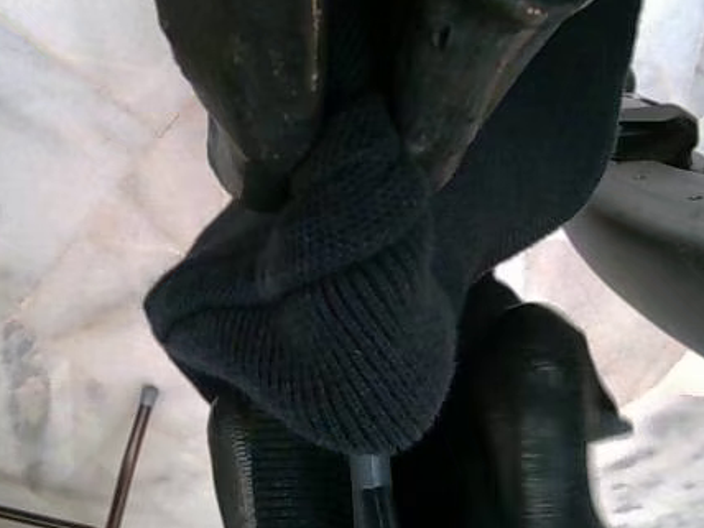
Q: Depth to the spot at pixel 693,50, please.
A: 749mm
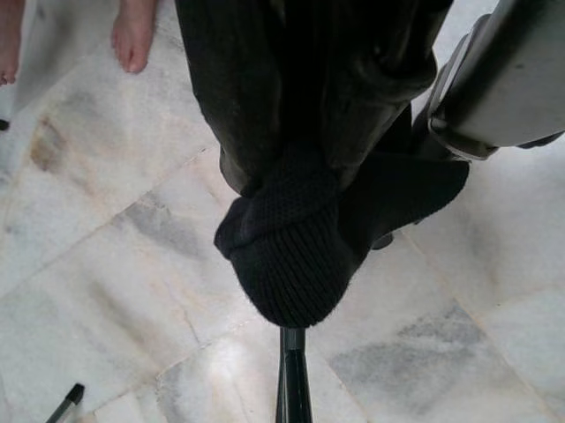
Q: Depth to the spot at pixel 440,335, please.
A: 579mm
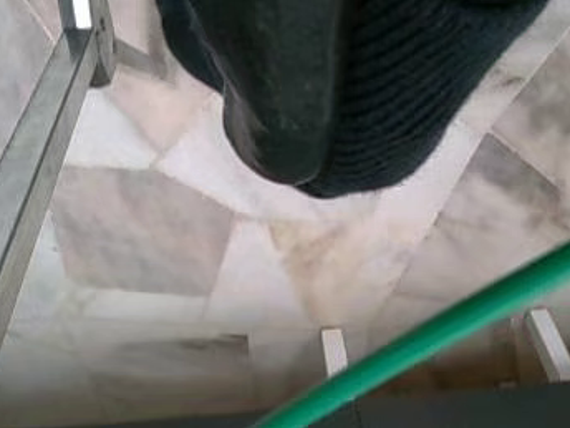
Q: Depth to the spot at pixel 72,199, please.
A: 946mm
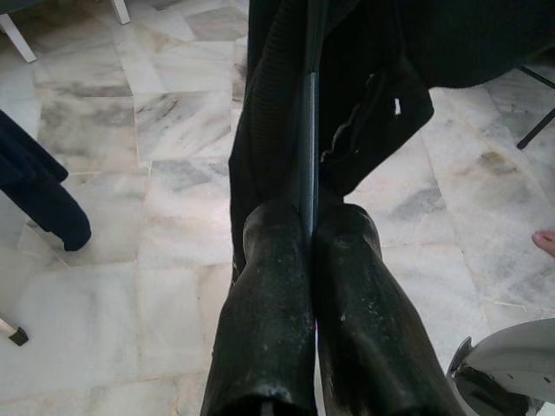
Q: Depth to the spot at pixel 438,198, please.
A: 1002mm
